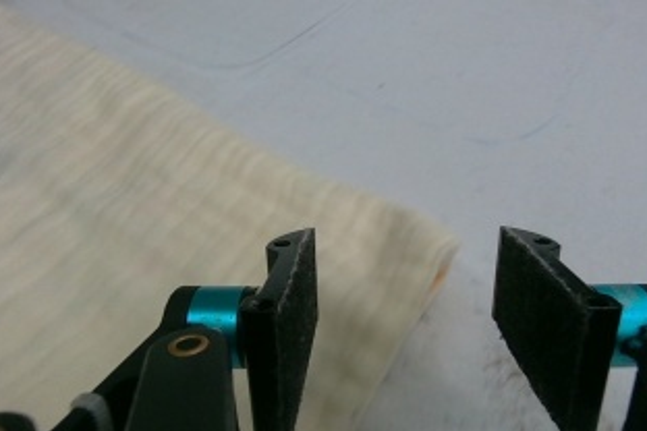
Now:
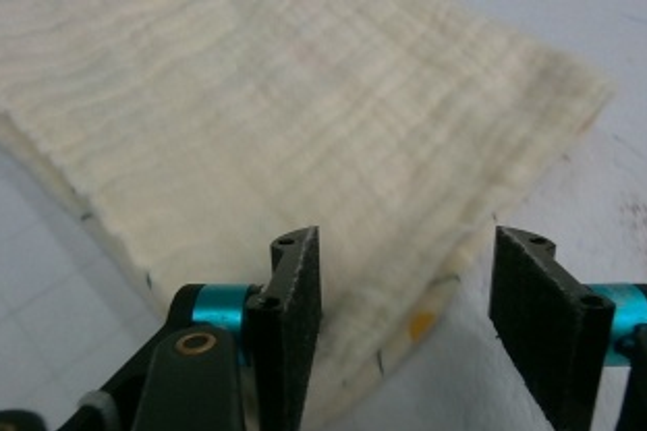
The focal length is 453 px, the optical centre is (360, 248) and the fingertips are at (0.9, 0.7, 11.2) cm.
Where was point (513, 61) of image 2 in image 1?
[362, 224]
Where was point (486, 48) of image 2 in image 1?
[335, 217]
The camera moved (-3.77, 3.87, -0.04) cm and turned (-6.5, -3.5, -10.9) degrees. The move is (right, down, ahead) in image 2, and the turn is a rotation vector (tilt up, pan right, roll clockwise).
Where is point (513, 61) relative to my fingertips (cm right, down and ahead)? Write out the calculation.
In image 1: (362, 224)
Lens distortion: small
Without the rotation = (362, 224) rotated by (6.5, 3.5, 10.9) degrees = (399, 176)
Shift in y = 176 − 61 = 115 px
Pixels from centre = 176 − 248 = -72 px
Depth = (focal length × move down − pixels from centre × move ahead) ÷ shift = (453 × 3.87 − (-72) × (-0.04)) ÷ 115 = (1753.11 − 2.88) ÷ 115 = 1750.23 ÷ 115 = 15.2 cm
Right of the camera = (x − centre x) × depth ÷ focal length = (513 − 360) × 15.2 ÷ 453 = 5.1 cm
Down from the camera = (y − centre y) × depth ÷ focal length = (61 − 248) × 15.2 ÷ 453 = -6.3 cm
From the fingertips = (right, down, depth) − fingertips = (5.1, -6.3, 15.2) − (0.9, 0.7, 11.2) = (4.2, -7.0, 4.0) cm
Between the fingers? no
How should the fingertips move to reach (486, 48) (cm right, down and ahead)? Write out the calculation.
In image 1: (335, 217)
Lens distortion: small
Without the rotation = (335, 217) rotated by (6.5, 3.5, 10.9) degrees = (374, 163)
Shift in y = 163 − 48 = 115 px
Pixels from centre = 163 − 248 = -85 px
Depth = (focal length × move down − pixels from centre × move ahead) ÷ shift = (453 × 3.87 − (-85) × (-0.04)) ÷ 115 = (1753.11 − 3.4) ÷ 115 = 1749.71 ÷ 115 = 15.2 cm
Right of the camera = (x − centre x) × depth ÷ focal length = (486 − 360) × 15.2 ÷ 453 = 4.2 cm
Down from the camera = (y − centre y) × depth ÷ focal length = (48 − 248) × 15.2 ÷ 453 = -6.7 cm
From the fingertips = (right, down, depth) − fingertips = (4.2, -6.7, 15.2) − (0.9, 0.7, 11.2) = (3.3, -7.4, 4.0) cm
Between the fingers? no
